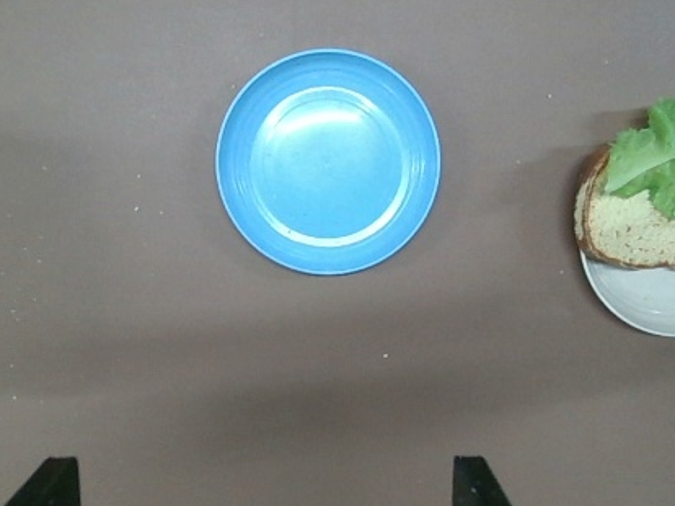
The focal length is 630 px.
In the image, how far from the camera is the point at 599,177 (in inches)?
21.99

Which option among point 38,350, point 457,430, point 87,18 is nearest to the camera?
point 87,18

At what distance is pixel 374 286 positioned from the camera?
599 millimetres

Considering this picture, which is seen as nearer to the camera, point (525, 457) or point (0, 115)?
point (0, 115)

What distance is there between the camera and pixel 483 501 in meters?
0.129

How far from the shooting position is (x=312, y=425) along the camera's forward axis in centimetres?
61.2

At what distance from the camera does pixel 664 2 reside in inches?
23.05

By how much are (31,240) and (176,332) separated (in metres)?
0.158

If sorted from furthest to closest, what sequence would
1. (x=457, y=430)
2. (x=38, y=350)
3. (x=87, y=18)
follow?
(x=457, y=430) → (x=38, y=350) → (x=87, y=18)

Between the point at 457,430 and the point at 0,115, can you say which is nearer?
the point at 0,115

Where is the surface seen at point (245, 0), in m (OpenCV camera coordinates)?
(-0.083, -0.227, 0.556)

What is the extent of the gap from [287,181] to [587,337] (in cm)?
32.4

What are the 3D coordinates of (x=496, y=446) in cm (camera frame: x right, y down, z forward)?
(15.4, 18.8, 62.8)

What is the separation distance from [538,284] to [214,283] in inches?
12.10

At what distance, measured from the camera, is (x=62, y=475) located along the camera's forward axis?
0.454 feet

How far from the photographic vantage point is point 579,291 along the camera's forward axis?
0.615 metres

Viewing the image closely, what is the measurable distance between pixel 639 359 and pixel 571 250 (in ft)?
0.424

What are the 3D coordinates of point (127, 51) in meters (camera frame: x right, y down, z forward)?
(-0.189, -0.181, 0.554)

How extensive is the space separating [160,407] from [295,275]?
18.1cm

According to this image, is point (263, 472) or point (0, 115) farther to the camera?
point (263, 472)

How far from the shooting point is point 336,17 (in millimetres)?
565

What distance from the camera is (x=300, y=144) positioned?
57.0 centimetres

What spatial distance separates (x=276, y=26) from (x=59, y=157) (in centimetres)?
23.1
